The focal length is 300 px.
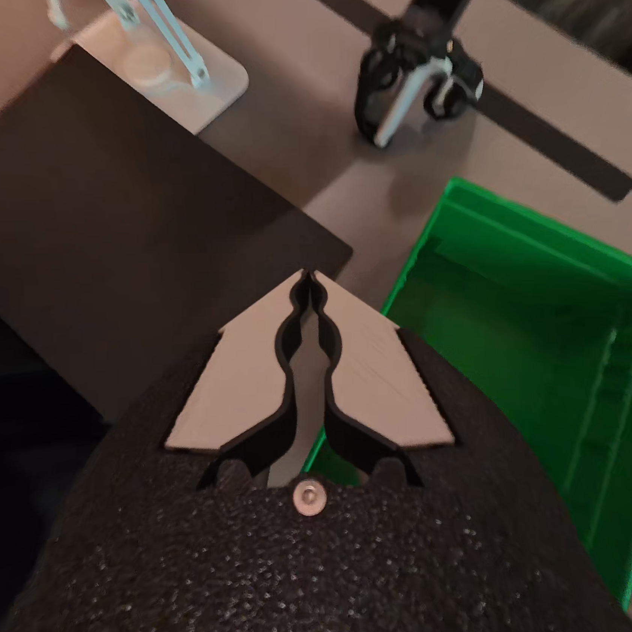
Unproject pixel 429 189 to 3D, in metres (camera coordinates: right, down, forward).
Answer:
(0.139, -0.155, 0.365)

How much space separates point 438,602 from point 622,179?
536 millimetres

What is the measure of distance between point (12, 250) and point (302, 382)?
1.116 feet

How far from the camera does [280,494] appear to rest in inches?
2.09

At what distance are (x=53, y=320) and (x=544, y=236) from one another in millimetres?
468

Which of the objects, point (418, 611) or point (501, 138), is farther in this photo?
point (501, 138)

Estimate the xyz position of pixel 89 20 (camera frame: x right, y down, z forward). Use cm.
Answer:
(-31.5, -41.1, 39.7)

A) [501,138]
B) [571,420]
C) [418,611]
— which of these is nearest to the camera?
[418,611]

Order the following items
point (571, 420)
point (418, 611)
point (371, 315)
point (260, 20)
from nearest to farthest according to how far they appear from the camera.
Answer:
point (418, 611) → point (371, 315) → point (571, 420) → point (260, 20)

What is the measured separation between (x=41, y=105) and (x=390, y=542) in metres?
0.547

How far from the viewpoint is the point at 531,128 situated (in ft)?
1.262

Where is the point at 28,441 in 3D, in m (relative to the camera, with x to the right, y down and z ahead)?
(-0.294, 0.128, 0.311)

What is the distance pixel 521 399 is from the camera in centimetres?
32.0

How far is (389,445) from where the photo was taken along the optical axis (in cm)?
6.5

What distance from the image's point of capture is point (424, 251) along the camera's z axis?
0.345 metres

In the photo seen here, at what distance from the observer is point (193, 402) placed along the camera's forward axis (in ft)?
0.240

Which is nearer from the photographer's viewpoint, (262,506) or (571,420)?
(262,506)

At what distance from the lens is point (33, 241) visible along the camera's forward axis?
0.319 m

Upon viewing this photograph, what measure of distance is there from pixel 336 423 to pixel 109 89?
1.632ft

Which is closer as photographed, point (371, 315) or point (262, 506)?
point (262, 506)

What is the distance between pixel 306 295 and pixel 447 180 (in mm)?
333

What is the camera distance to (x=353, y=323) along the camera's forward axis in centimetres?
10.0

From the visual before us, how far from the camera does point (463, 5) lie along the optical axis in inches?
9.80
